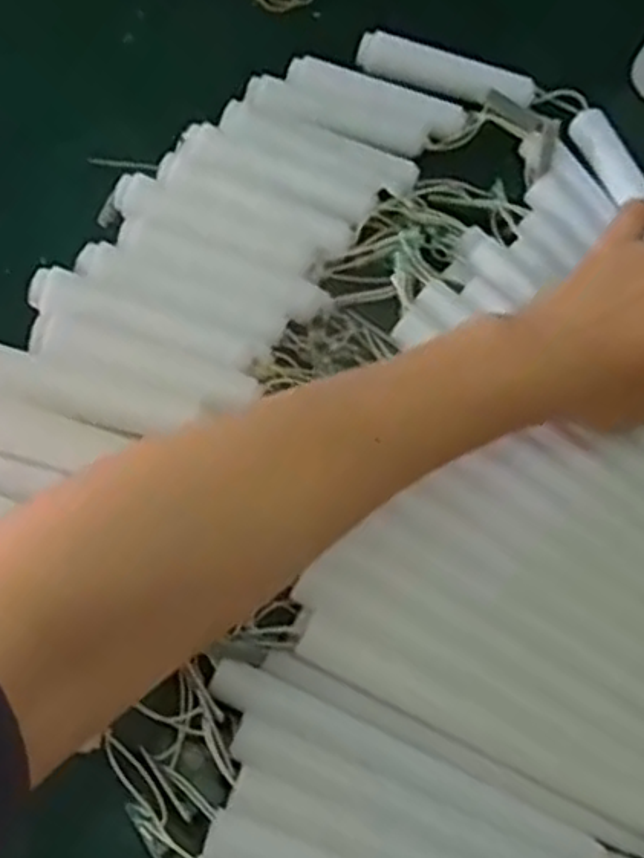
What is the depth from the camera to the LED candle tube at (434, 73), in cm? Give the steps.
Opposite edges: (358, 47), (534, 100)
True size across the line of sight ~ 9.1 cm
Size in pixels = sqrt((534 - 358)**2 + (100 - 47)**2) = 184 px
Focal length ~ 910 px
Distance = focal length * true size / size in pixels = 910 * 9.1 / 184 = 45.0 cm
